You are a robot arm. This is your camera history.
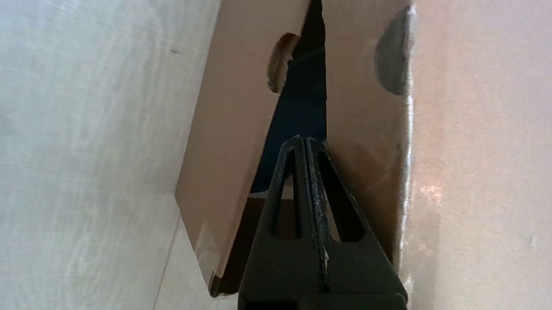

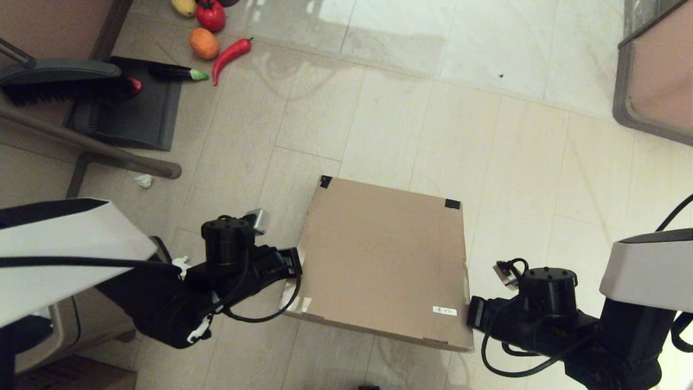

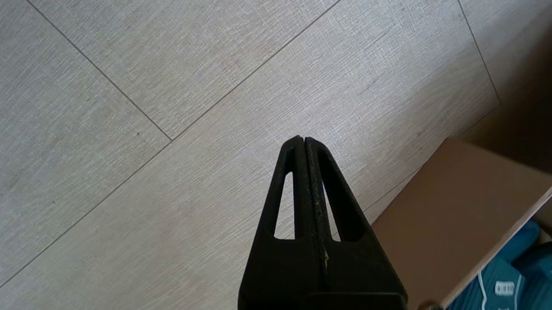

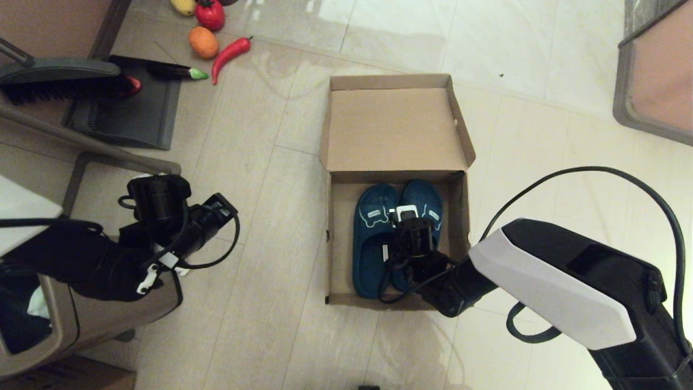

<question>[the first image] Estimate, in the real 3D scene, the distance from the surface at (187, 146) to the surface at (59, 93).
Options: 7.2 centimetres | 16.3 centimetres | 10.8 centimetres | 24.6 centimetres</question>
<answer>10.8 centimetres</answer>
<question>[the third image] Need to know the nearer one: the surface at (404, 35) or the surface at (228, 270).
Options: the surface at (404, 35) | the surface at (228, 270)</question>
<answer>the surface at (404, 35)</answer>
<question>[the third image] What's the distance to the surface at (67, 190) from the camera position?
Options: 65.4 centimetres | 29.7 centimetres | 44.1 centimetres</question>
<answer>29.7 centimetres</answer>
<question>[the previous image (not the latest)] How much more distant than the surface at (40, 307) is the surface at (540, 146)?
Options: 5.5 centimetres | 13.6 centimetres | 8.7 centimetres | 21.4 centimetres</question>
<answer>5.5 centimetres</answer>
